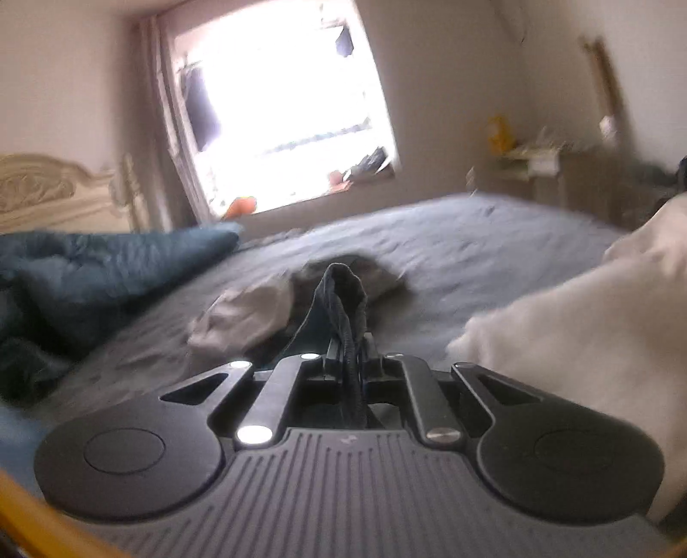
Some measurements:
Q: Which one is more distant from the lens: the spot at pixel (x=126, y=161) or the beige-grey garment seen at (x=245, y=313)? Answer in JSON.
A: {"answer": "spot at pixel (x=126, y=161)"}
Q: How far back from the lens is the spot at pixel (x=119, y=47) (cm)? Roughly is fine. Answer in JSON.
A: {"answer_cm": 157}
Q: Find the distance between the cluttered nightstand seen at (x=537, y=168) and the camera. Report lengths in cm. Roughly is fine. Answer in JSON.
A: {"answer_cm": 162}
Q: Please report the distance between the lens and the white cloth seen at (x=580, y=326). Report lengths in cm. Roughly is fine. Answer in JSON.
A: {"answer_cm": 19}
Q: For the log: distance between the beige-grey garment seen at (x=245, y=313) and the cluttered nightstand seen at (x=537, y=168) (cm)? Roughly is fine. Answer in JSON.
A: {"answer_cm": 185}
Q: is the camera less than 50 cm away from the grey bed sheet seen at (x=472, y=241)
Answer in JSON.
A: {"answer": false}
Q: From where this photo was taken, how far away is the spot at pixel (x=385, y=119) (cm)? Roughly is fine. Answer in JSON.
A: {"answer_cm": 215}
